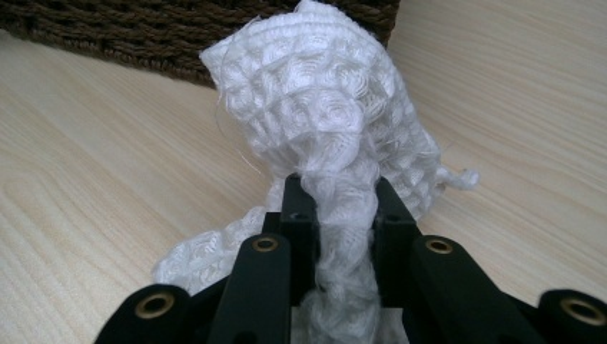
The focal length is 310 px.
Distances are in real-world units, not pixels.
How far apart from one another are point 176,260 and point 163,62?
0.157 m

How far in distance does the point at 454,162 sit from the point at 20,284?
0.225 m

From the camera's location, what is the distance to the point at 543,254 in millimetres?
156

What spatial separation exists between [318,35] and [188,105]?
0.431ft

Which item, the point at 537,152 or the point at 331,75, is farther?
the point at 537,152

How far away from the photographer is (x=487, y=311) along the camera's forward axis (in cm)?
5.0

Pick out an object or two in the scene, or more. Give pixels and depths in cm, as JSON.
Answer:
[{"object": "white waffle-weave cloth", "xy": [322, 108], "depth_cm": 8.3}]

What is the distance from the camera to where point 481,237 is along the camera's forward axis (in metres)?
0.159

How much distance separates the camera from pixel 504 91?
221 millimetres

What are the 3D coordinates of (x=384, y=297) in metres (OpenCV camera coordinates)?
(0.020, 0.031, 0.077)

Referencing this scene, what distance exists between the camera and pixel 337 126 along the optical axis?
8.2cm

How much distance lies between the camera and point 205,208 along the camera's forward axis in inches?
6.29

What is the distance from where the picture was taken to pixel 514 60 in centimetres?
24.0

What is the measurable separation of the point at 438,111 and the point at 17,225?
244 millimetres

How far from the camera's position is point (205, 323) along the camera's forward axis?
0.061m

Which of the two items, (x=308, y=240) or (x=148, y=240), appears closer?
(x=308, y=240)

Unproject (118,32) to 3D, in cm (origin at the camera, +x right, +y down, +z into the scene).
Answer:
(-11.6, -8.7, 19.3)

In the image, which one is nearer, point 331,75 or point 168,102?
point 331,75
